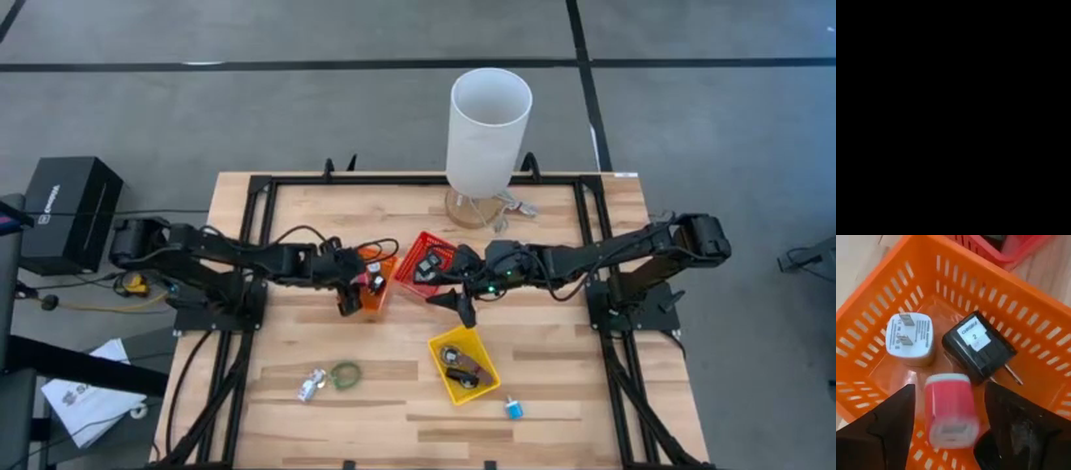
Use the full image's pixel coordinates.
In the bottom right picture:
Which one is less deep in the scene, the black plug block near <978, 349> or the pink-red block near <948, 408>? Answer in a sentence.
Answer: Comparing how far the black plug block near <978, 349> and the pink-red block near <948, 408> are from the camera, the nearer is the pink-red block.
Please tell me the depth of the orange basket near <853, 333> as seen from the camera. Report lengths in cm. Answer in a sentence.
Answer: The estimated depth of the orange basket near <853, 333> from the camera is 13.5 cm.
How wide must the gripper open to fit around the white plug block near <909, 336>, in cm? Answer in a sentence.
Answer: The width of the white plug block near <909, 336> is 3.2 cm.
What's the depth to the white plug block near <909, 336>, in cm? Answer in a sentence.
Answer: Looking through the camera, the white plug block near <909, 336> is about 13.8 cm away.
